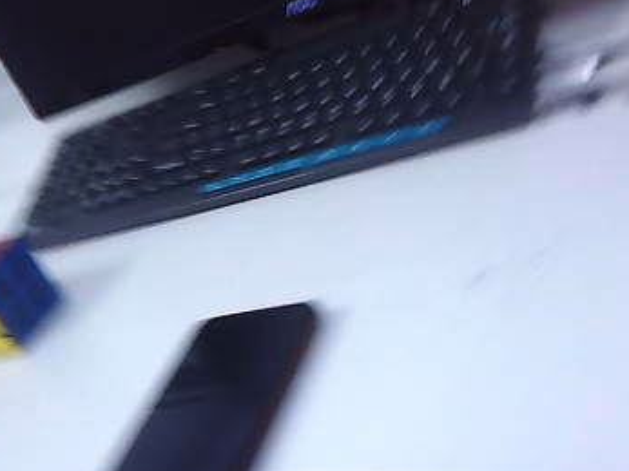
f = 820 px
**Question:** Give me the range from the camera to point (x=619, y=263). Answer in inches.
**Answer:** About 13.4 inches.

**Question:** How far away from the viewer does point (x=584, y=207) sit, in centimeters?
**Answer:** Looks like 38.9 centimeters.

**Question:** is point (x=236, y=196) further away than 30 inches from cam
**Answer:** No

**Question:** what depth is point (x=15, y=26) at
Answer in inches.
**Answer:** That's 26.2 inches.

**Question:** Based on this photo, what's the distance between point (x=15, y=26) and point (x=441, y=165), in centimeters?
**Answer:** Around 38.8 centimeters.

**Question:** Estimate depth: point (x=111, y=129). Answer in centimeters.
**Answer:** It's about 68.6 centimeters away.

